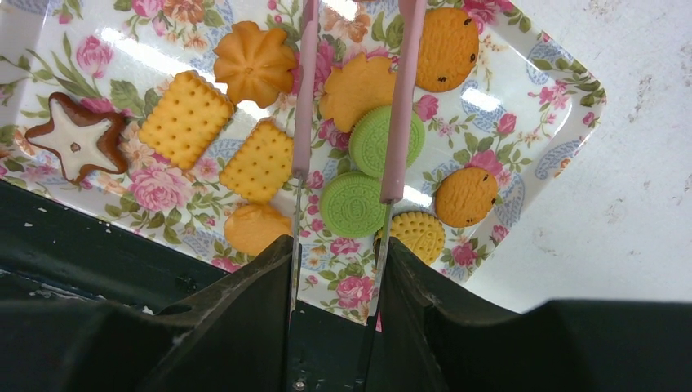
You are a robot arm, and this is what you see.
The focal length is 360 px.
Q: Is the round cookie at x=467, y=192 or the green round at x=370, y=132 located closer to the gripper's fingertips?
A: green round
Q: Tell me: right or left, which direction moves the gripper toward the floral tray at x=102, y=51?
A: left
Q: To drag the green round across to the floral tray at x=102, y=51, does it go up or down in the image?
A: up
